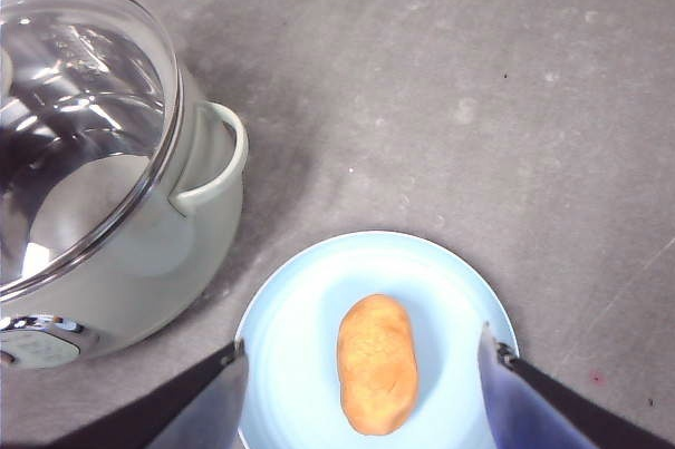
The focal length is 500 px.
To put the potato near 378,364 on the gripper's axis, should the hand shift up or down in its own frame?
You'd move down.
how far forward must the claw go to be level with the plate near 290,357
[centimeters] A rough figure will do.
Estimated 20 centimeters.
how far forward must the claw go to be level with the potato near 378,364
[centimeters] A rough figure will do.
Estimated 15 centimeters.
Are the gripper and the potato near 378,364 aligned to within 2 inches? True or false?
False.
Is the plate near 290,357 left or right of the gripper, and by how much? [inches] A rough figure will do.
2 inches to the left, approximately.
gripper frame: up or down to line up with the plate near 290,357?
The gripper should go down.
